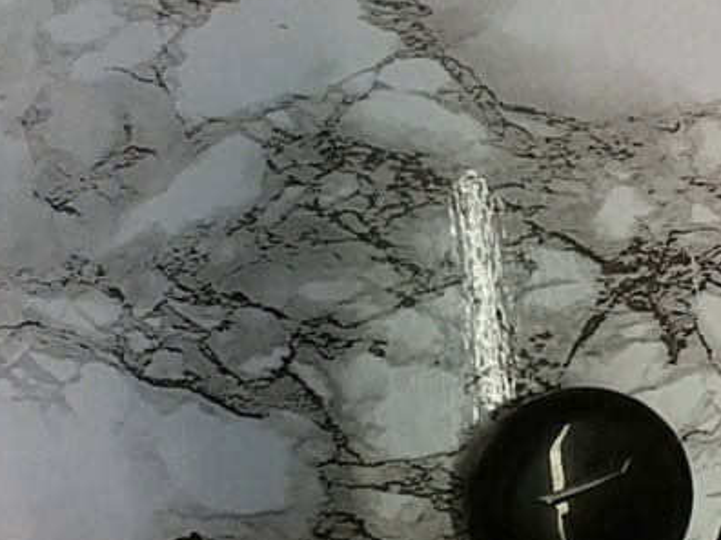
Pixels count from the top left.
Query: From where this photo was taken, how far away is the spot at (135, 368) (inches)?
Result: 5.4 in
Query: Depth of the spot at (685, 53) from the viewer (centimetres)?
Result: 14.7 cm
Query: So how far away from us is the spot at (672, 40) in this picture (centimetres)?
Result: 14.8 cm
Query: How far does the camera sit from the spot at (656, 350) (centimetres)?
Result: 13.2 cm
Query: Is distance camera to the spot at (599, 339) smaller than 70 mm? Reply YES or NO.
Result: NO
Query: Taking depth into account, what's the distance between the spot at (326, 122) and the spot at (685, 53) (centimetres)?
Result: 10.1 cm
